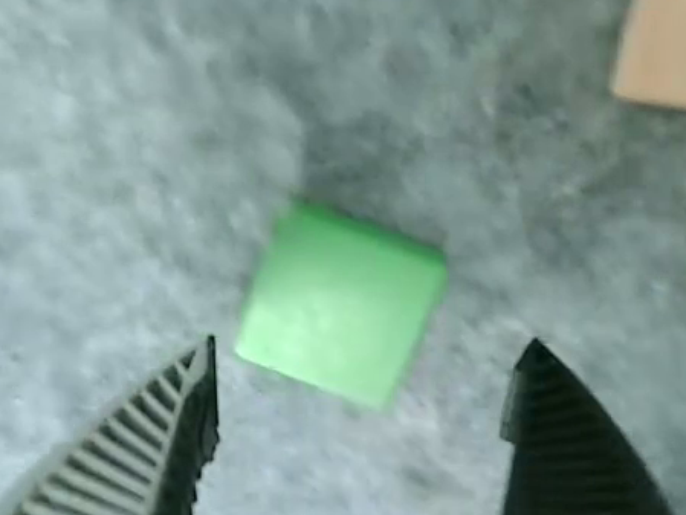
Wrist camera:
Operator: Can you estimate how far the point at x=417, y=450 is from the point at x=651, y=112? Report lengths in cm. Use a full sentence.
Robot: Measured point to point, the point at x=651, y=112 and the point at x=417, y=450 are 8 centimetres apart.
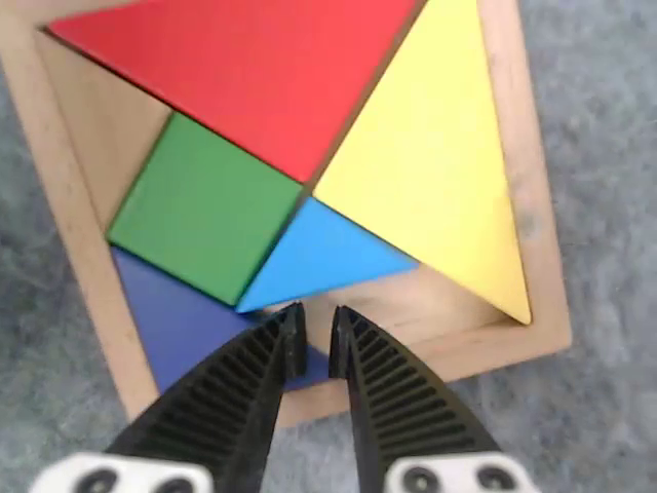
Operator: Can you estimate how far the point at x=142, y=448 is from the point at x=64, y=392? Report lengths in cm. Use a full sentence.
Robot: Measured point to point, the point at x=64, y=392 and the point at x=142, y=448 are 7 centimetres apart.
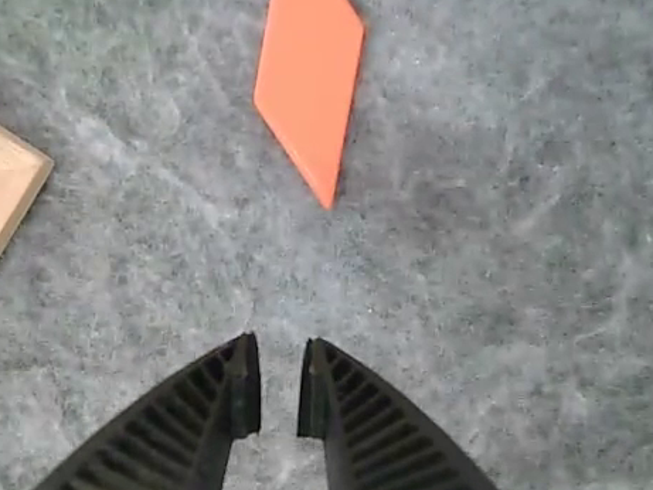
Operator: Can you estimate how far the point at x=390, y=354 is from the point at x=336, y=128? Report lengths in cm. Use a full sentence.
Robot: Measured point to point, the point at x=336, y=128 and the point at x=390, y=354 are 7 centimetres apart.
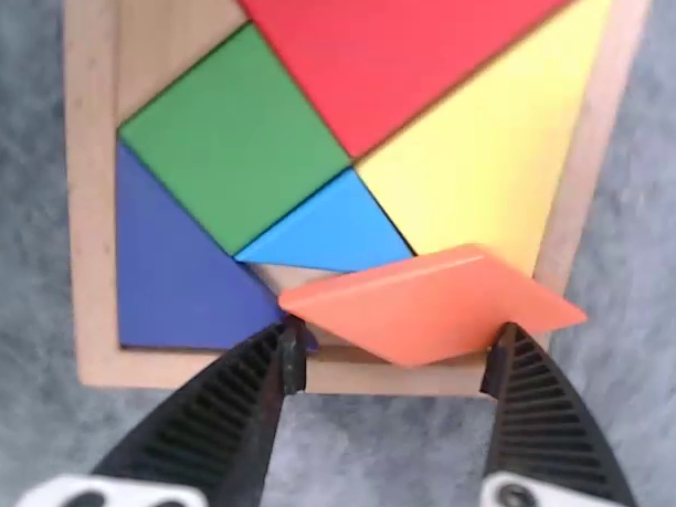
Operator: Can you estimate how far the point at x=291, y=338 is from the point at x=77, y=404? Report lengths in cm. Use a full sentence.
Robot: Measured point to point, the point at x=77, y=404 and the point at x=291, y=338 are 6 centimetres apart.
